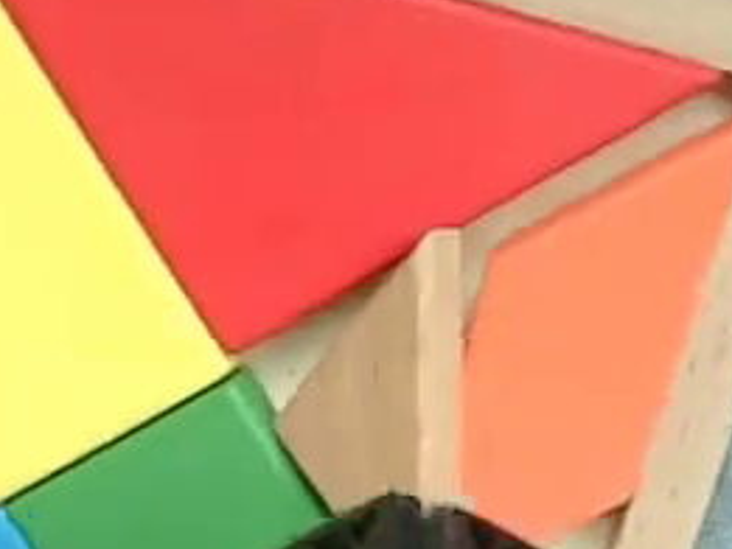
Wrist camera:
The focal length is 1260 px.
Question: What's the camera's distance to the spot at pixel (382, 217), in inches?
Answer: It's roughly 6.0 in from the lens.

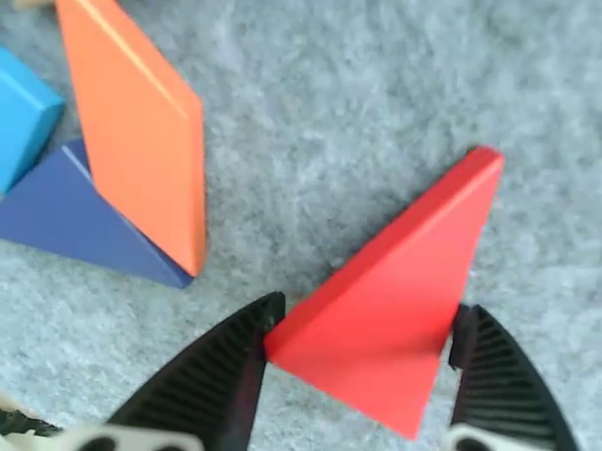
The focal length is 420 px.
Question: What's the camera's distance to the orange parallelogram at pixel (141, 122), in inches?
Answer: It's roughly 3.6 in from the lens.

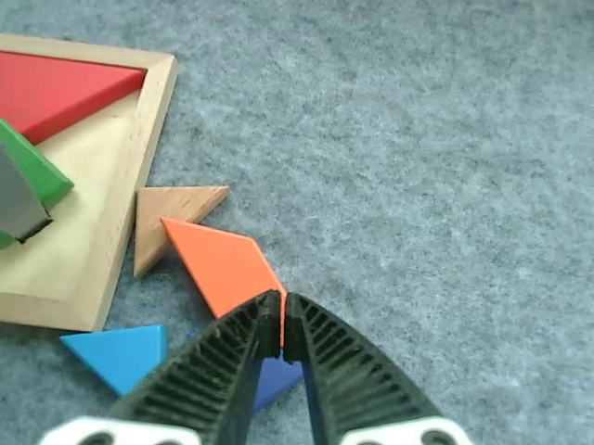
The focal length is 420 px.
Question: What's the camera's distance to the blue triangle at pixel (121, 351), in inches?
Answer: It's roughly 5.5 in from the lens.

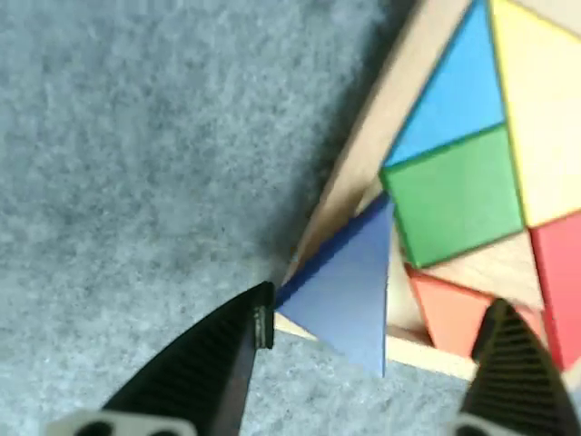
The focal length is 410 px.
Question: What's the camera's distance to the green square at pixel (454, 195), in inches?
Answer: It's roughly 4.7 in from the lens.

